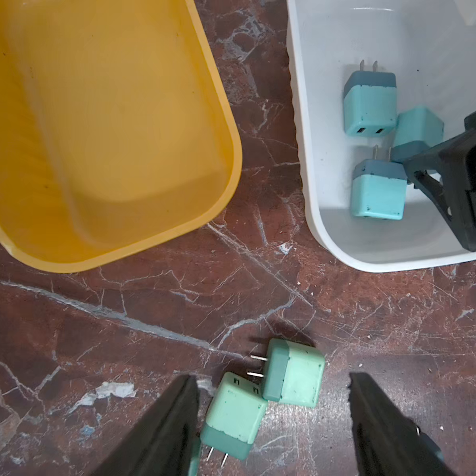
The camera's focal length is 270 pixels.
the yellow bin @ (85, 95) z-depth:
0.231 metres
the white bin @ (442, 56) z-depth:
0.250 metres
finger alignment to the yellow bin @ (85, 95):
left: 0.163 metres; up: 0.086 metres
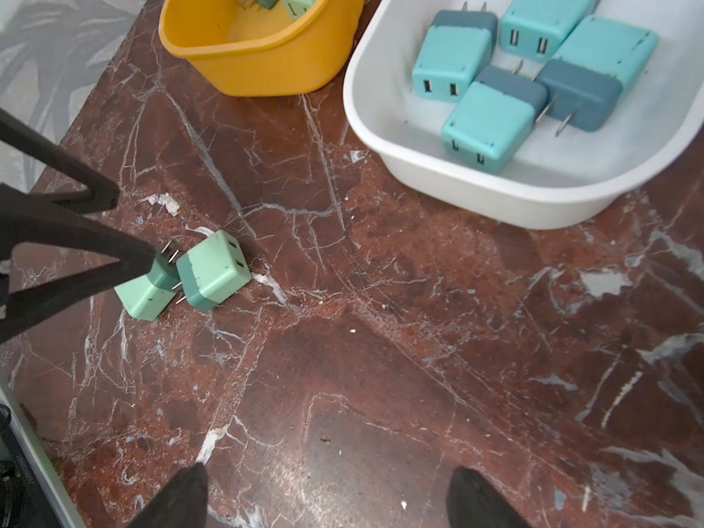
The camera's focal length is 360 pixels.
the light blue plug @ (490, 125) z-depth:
0.207 metres
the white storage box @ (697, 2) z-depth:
0.203 metres
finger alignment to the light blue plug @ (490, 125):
right: 0.094 metres; up: 0.071 metres
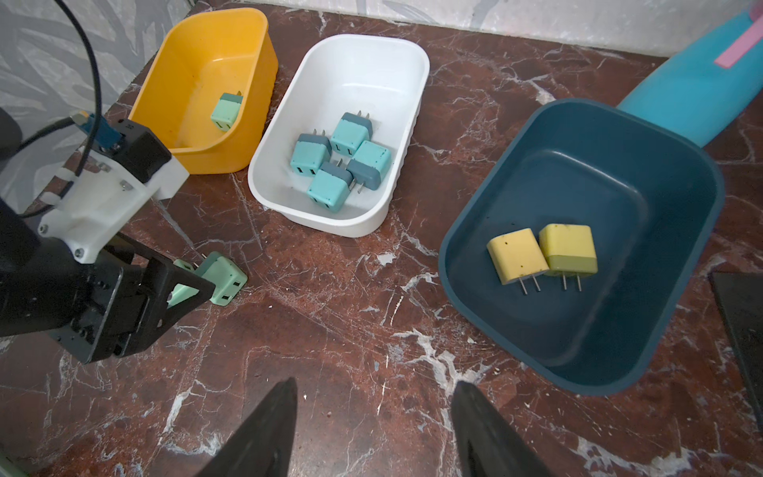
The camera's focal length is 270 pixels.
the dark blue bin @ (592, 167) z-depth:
0.308 metres
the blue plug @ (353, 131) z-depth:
0.343 metres
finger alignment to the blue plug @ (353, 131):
left: 0.027 metres; up: 0.051 metres
